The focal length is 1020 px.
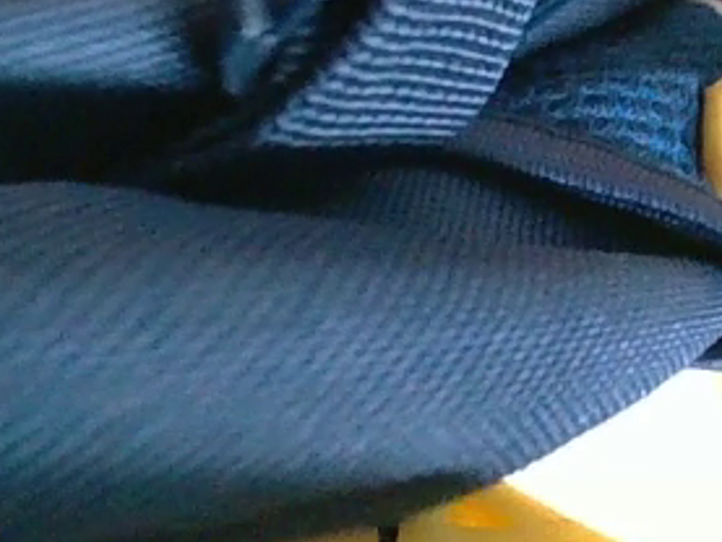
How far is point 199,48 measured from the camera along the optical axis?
0.07 m

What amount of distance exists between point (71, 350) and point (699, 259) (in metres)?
0.06

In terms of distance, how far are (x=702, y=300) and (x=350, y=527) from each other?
0.04m

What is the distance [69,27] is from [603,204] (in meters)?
0.05

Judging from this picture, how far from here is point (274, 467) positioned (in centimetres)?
6.2

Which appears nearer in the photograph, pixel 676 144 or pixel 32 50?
pixel 32 50

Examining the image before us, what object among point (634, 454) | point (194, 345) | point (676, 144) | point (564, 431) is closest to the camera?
point (194, 345)

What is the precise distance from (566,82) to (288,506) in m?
0.05

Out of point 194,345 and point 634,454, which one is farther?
point 634,454

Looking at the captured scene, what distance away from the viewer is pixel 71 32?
0.07 metres

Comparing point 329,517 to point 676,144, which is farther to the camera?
point 676,144

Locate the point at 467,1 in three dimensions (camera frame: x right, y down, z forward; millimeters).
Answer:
(8, -20, 72)

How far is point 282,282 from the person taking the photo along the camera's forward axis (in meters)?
0.06

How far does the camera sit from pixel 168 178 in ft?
0.24

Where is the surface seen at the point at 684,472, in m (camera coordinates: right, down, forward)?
(0.145, 0.090, 0.469)

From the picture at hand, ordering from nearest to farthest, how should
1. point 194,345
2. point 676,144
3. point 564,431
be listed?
1. point 194,345
2. point 564,431
3. point 676,144

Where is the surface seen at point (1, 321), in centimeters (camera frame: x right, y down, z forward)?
(-1.8, 0.2, 5.2)

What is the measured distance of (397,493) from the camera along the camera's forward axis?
0.07 metres

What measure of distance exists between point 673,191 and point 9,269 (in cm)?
6.0

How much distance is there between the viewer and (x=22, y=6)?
0.06 meters

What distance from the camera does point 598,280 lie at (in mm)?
79

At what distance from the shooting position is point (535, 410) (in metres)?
0.07

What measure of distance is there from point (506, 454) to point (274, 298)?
0.02 m
